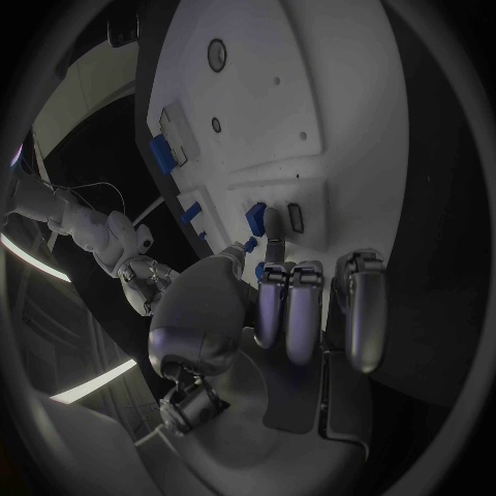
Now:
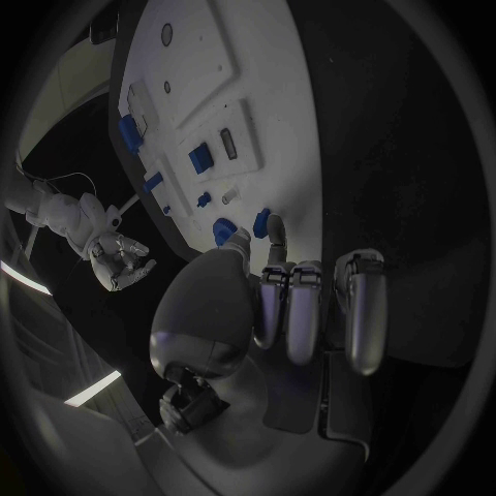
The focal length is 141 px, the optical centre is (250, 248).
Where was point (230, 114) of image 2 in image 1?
[306, 193]
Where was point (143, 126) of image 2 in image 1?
[181, 157]
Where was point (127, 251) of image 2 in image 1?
[161, 278]
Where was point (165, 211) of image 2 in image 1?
[201, 236]
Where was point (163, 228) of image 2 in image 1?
[192, 240]
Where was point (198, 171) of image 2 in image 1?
[256, 234]
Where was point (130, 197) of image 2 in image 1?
[155, 200]
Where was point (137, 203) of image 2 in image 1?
[163, 204]
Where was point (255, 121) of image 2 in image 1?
[331, 206]
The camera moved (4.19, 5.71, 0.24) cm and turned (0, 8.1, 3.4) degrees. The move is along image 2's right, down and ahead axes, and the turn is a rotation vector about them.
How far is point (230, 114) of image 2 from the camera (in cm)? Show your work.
Same point in image 1: (306, 193)
Lens distortion: too large to triangulate
Depth: about 9.9 cm
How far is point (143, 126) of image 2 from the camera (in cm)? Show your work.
Same point in image 1: (181, 157)
Lens distortion: too large to triangulate
Depth: about 15.0 cm
